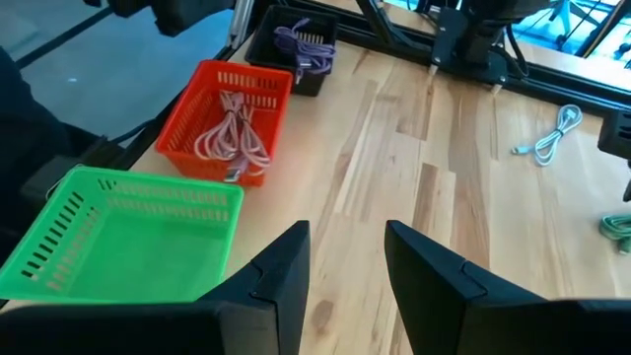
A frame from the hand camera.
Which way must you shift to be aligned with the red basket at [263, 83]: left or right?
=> Left.
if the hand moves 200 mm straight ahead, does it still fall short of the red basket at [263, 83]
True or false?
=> True.
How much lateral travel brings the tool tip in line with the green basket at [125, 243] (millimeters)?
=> Left by 198 mm.
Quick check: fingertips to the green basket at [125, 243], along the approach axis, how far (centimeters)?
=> 16.6 cm.
